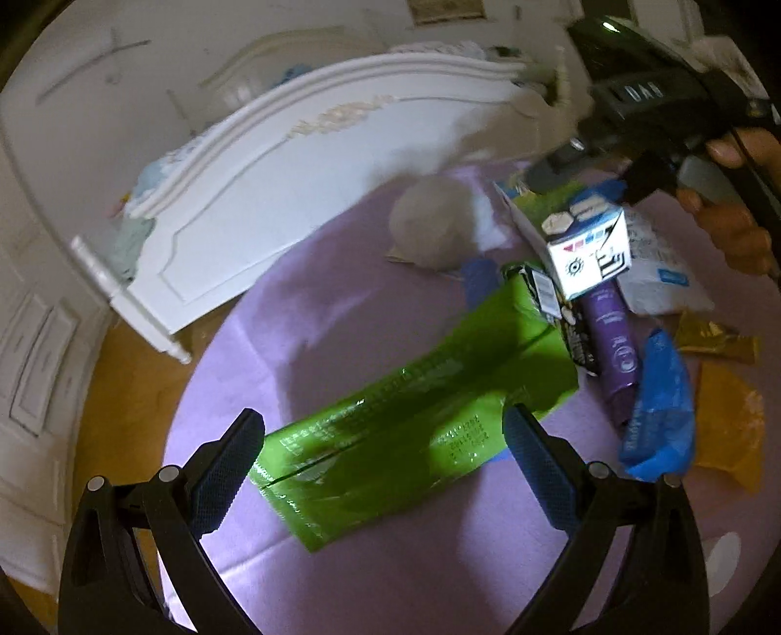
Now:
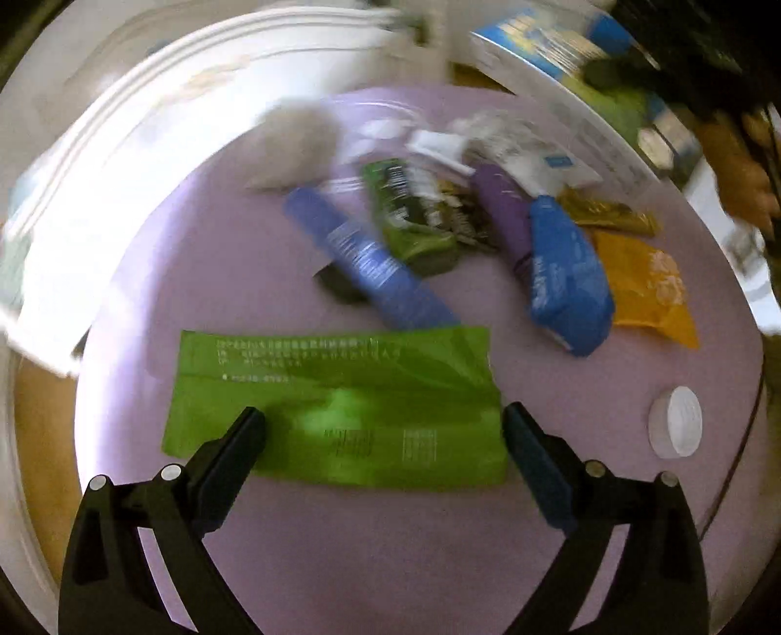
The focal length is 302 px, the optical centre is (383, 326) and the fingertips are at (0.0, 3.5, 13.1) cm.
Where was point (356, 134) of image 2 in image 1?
[497, 220]
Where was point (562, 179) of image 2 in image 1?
[678, 298]
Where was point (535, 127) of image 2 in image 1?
[658, 232]
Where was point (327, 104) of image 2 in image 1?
[469, 179]
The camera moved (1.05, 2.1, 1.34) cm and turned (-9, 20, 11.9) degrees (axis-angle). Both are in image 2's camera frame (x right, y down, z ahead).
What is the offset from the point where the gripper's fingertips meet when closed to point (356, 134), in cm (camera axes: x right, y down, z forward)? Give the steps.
In image 1: (497, 220)
Lens distortion: too large to triangulate
Estimated depth ~ 17.7 cm
Right of the camera ~ -1.9 cm
Down from the camera ~ -13.2 cm
From the fingertips = (right, down, depth) - fingertips = (-1.9, -13.2, 17.7) - (0.0, 3.5, 13.1) = (-1.9, -16.7, 4.6) cm
If I closed now, would that point be between the fingertips? no
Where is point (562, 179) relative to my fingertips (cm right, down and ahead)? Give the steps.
In image 1: (678, 298)
Lens distortion: too large to triangulate
Estimated depth ~ 14.8 cm
Right of the camera ~ 11.2 cm
Down from the camera ~ -9.1 cm
From the fingertips = (right, down, depth) - fingertips = (11.2, -9.1, 14.8) - (0.0, 3.5, 13.1) = (11.2, -12.6, 1.7) cm
If I closed now, would that point be between the fingertips? no
